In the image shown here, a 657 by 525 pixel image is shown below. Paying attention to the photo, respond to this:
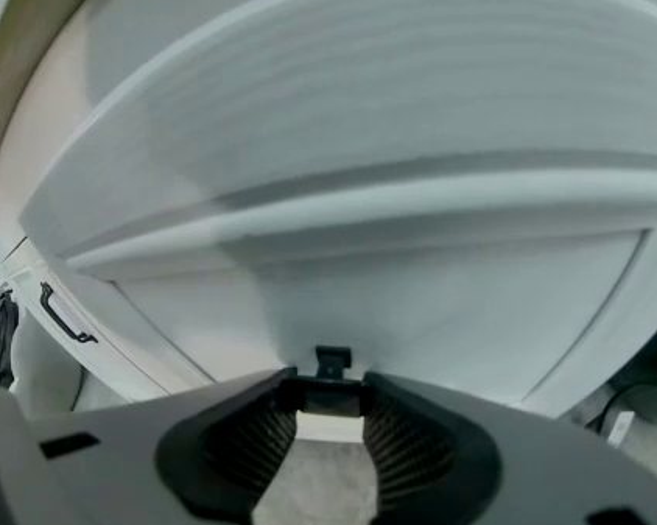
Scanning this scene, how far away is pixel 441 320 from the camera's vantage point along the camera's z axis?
8.8 cm

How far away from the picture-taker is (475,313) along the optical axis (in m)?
0.084

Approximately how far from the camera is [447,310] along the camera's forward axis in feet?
0.277

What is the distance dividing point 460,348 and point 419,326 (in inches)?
1.04

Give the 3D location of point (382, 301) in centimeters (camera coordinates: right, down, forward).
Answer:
(2.0, 1.5, 8.6)

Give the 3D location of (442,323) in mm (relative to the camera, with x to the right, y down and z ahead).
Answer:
(47, 25, 89)

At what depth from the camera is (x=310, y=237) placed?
0.071 metres

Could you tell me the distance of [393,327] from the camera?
0.093 meters

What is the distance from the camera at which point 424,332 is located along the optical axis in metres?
0.093

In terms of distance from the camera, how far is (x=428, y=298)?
0.082 meters

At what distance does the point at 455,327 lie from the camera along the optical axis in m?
0.090

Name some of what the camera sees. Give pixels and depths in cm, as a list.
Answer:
- small black drawer handle [333, 365]: 10.3 cm
